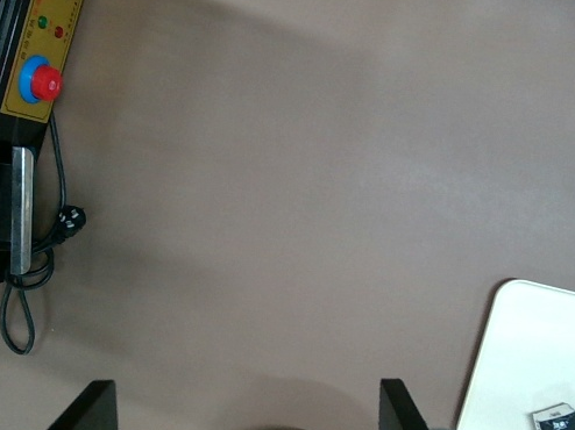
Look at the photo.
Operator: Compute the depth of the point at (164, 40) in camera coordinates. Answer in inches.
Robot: 23 inches
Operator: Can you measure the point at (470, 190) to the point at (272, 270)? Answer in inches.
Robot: 11 inches
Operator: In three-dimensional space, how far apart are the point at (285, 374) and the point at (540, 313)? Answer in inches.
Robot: 14 inches
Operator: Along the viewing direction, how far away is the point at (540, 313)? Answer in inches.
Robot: 24 inches
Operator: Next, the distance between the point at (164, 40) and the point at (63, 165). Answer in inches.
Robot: 8 inches
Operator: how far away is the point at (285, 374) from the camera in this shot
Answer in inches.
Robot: 24 inches
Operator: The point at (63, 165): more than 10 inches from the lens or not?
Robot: yes
